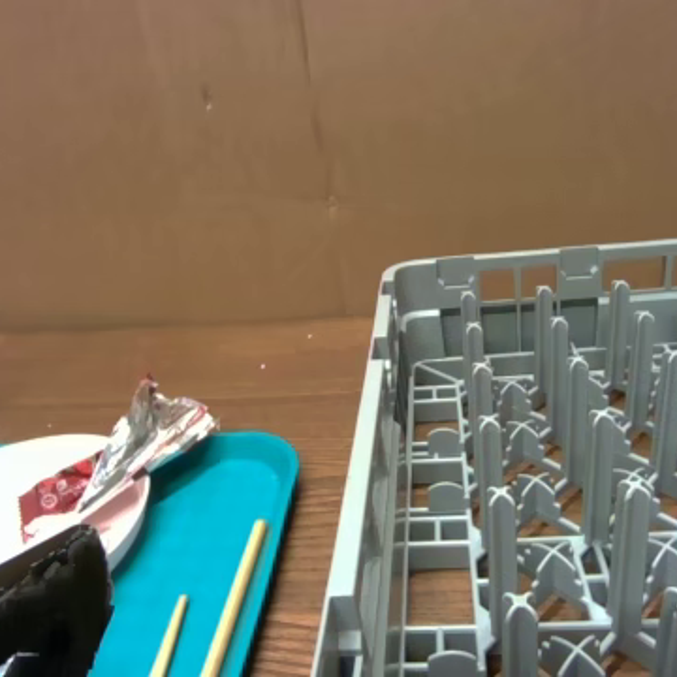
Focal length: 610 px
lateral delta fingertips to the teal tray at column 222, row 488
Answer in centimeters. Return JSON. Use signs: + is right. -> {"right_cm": -11.6}
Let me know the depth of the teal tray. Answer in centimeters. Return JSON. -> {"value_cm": 40.3}
